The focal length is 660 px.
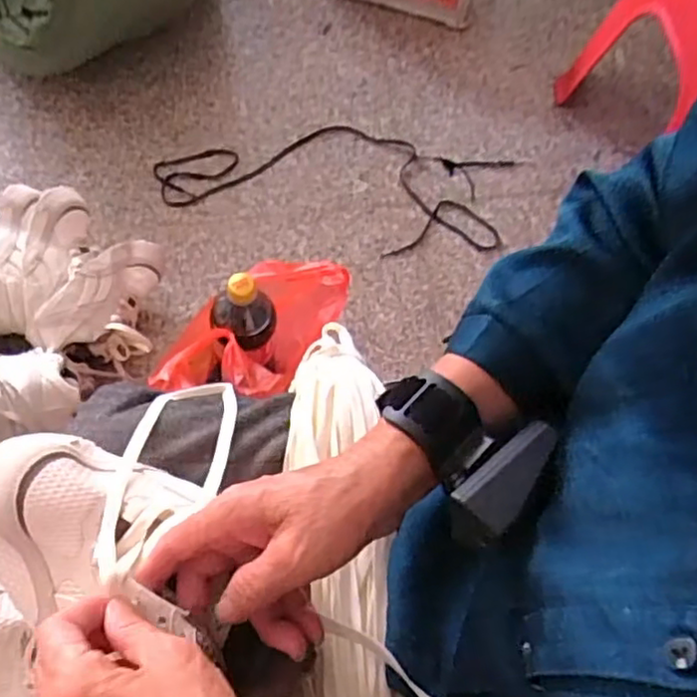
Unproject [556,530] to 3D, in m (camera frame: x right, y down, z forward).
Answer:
(0.092, 0.082, 0.301)

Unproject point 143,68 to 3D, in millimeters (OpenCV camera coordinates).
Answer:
(-341, -458, 1124)

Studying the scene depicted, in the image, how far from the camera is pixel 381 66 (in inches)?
46.82

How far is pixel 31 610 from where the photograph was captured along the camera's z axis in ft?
1.104

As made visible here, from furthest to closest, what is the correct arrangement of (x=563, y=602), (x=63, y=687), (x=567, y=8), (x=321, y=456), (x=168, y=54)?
(x=567, y=8)
(x=168, y=54)
(x=321, y=456)
(x=563, y=602)
(x=63, y=687)

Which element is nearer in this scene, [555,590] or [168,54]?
[555,590]

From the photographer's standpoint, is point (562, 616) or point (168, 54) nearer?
point (562, 616)

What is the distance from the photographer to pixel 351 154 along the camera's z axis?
3.621 ft

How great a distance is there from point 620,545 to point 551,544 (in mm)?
33

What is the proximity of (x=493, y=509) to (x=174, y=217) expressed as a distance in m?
0.820

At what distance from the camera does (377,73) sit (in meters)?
1.180

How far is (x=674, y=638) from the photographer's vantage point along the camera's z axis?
0.761 feet

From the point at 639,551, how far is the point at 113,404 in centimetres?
33.0

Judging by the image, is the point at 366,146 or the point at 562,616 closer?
the point at 562,616

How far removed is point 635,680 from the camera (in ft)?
0.762

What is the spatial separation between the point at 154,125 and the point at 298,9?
34.5cm

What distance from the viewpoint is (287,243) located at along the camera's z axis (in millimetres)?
1025

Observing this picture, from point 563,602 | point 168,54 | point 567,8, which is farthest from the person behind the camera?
point 567,8

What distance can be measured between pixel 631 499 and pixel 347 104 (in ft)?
3.255

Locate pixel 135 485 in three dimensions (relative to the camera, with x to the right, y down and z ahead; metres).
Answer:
(-0.126, 0.081, 0.373)

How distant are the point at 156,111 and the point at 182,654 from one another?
39.18 inches

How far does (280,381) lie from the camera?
2.398 feet

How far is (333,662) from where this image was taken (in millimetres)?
400
